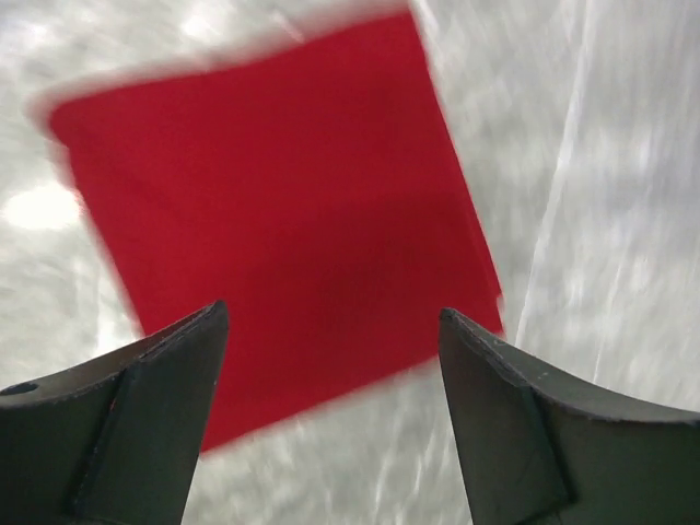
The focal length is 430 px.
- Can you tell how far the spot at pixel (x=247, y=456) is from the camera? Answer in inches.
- 11.2 in
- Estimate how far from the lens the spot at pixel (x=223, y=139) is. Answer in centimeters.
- 23.8 cm
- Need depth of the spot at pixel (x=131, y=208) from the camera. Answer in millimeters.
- 237 mm
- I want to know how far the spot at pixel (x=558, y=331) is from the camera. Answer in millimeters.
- 327 mm
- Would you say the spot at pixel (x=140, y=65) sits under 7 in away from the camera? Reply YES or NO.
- NO
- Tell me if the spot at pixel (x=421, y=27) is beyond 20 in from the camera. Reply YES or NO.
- NO
